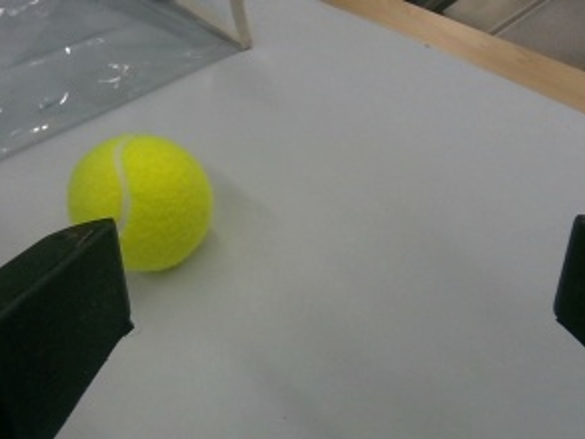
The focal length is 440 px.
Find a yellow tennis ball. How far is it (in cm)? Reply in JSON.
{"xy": [139, 201], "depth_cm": 18.8}
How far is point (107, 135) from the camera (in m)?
0.30
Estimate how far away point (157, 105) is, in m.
0.32
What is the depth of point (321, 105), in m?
0.32
